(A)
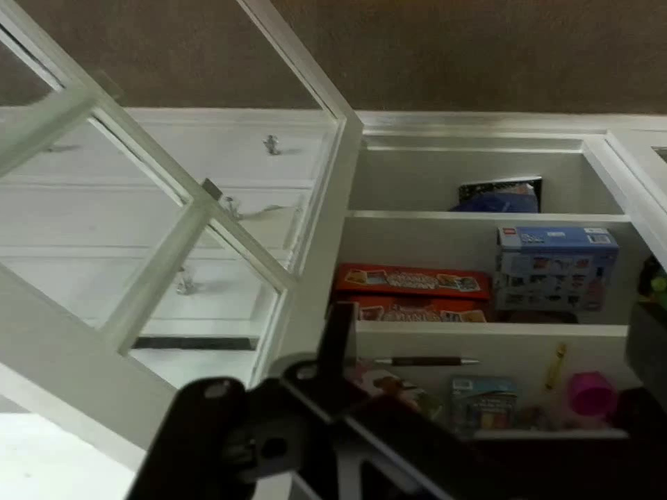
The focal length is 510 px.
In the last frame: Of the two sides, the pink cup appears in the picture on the right.
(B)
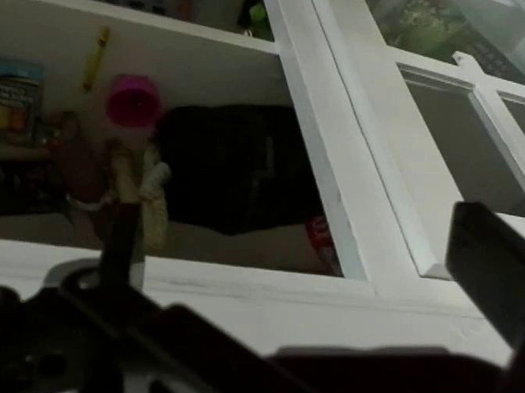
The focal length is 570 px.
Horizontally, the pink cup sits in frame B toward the left.
